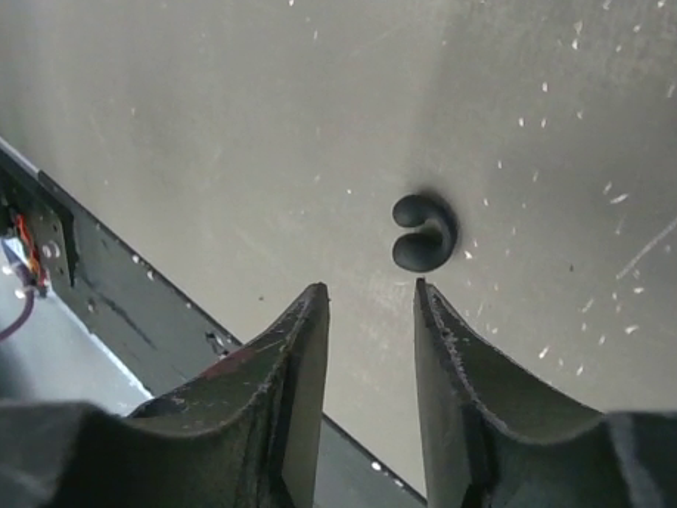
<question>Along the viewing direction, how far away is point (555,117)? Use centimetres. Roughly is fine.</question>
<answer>16cm</answer>
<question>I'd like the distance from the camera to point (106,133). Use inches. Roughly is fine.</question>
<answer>14in</answer>
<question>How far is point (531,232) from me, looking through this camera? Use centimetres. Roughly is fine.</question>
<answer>18cm</answer>
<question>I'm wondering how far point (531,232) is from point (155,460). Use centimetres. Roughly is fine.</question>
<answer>15cm</answer>
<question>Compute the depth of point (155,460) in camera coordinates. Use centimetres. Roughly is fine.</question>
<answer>4cm</answer>
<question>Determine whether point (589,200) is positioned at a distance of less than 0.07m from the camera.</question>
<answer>nope</answer>
